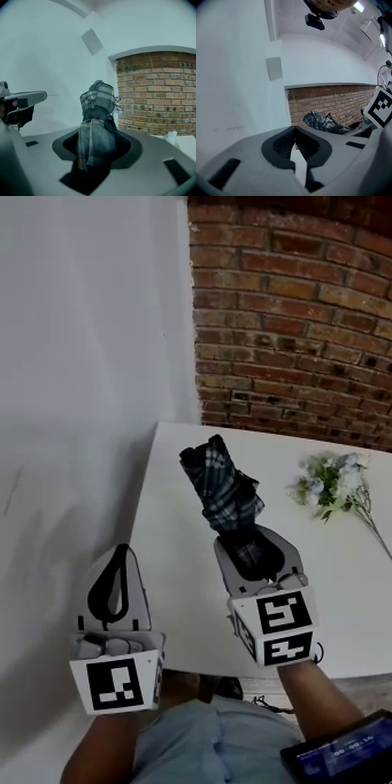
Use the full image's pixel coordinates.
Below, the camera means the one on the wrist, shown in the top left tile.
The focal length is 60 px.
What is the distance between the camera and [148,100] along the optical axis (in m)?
0.446

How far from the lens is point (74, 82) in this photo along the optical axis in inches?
15.89

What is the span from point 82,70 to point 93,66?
150 mm

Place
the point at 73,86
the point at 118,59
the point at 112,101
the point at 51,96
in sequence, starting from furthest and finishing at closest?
the point at 118,59
the point at 73,86
the point at 51,96
the point at 112,101

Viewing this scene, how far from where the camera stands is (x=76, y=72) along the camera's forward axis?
40.8 cm

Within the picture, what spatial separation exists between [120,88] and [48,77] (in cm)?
63.8

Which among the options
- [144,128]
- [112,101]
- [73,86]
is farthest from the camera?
[144,128]

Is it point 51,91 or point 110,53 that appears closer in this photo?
point 51,91

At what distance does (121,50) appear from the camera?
1.329ft

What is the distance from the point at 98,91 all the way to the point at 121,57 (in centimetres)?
69.2

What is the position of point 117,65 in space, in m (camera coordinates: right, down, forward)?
(0.222, -0.377, 0.602)

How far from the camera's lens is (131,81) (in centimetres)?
53.4

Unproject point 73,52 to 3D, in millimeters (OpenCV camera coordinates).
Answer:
(-199, -367, 371)

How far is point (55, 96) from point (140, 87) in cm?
69.8

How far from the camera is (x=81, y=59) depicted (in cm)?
44.0

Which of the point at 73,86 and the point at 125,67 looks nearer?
the point at 73,86

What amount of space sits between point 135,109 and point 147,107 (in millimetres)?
117

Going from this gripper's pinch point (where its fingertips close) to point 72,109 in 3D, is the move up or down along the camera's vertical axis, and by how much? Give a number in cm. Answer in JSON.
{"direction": "down", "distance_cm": 2.9}

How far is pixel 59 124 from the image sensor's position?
0.304 meters

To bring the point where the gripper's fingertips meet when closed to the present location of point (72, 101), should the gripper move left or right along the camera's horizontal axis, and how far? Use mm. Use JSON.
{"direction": "left", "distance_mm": 176}

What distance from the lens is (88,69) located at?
1.682 ft

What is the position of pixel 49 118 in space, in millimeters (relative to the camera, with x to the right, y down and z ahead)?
(-279, 119, 263)

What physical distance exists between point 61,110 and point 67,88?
150mm

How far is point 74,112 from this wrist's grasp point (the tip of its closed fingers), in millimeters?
341

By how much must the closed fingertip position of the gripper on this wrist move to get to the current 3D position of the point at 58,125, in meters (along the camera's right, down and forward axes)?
(-0.241, 0.123, 0.192)

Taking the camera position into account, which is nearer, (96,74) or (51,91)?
(51,91)

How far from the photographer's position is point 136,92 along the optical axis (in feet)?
1.679
